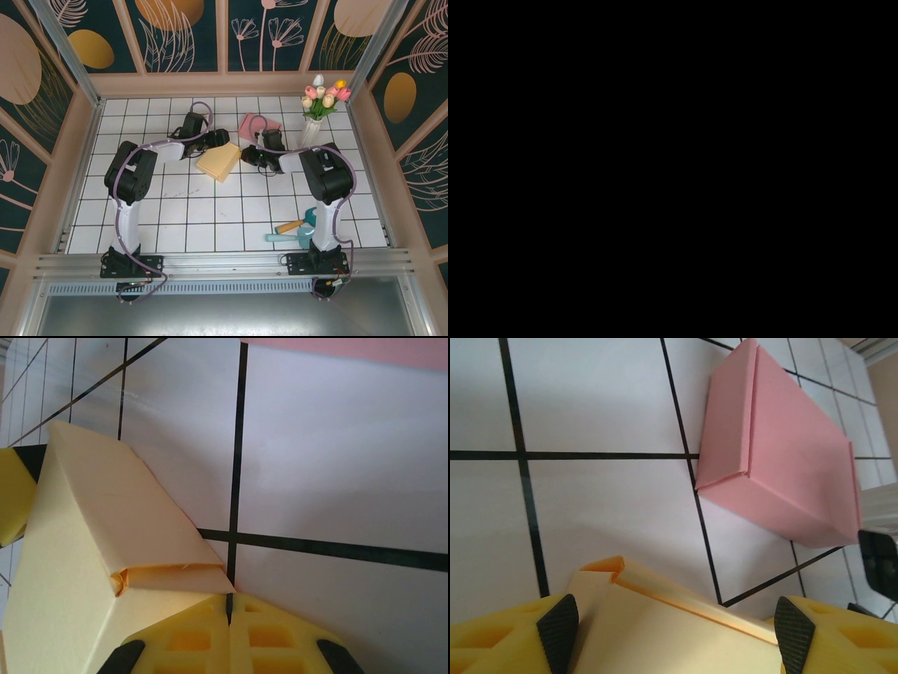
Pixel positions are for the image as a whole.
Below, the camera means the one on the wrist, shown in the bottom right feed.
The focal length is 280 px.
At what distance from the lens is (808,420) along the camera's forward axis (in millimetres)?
211

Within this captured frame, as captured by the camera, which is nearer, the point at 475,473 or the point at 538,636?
the point at 538,636

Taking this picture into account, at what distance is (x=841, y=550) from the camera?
0.975ft

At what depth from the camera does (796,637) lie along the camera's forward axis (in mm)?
80

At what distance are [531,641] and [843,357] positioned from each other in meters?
0.55

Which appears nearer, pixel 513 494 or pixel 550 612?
pixel 550 612

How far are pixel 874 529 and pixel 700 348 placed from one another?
0.18 meters

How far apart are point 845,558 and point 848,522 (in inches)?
4.11

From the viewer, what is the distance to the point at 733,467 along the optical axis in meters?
0.15

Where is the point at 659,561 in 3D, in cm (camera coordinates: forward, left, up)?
(15.5, 0.7, -3.0)

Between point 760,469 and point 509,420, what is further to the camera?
point 760,469

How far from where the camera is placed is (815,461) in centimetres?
20.5

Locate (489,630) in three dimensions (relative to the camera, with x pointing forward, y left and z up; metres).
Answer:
(0.071, 0.048, -0.032)

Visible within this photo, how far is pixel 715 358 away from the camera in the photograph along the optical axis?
22.6cm

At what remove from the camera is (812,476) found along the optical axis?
0.20 metres

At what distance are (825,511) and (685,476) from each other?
0.349ft

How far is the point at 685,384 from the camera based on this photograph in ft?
0.65
